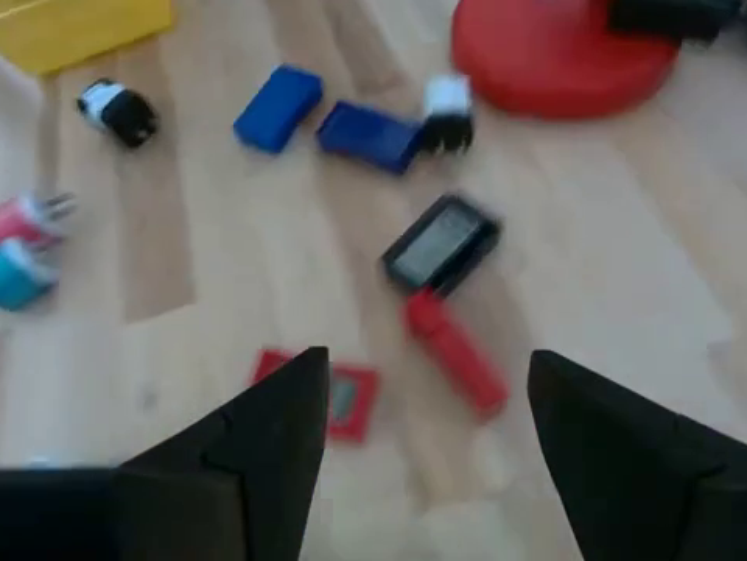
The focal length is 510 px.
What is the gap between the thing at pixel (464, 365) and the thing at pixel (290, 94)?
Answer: 153 mm
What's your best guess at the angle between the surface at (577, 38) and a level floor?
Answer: 2 degrees
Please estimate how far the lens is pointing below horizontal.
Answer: 61 degrees
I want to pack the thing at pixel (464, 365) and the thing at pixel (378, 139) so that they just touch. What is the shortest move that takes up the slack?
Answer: 96 mm
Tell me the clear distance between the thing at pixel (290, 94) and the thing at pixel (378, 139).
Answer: 21 mm
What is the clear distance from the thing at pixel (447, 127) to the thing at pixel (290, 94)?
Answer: 75 mm
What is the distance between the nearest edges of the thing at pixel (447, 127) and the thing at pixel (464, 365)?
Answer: 111 mm
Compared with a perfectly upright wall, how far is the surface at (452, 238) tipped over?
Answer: 87 degrees
